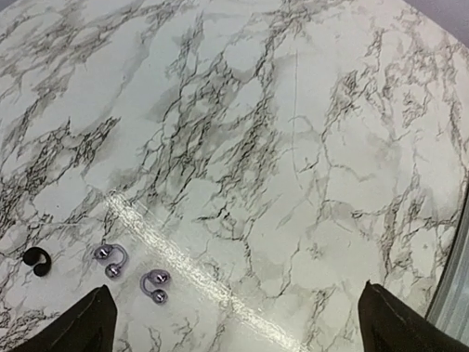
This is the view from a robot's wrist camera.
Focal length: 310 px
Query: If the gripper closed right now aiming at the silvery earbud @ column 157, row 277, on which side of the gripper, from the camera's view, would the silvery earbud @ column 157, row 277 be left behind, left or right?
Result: left
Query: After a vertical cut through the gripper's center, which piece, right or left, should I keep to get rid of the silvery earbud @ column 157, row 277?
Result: right
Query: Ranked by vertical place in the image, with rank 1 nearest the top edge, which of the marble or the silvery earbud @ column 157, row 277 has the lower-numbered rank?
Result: the marble
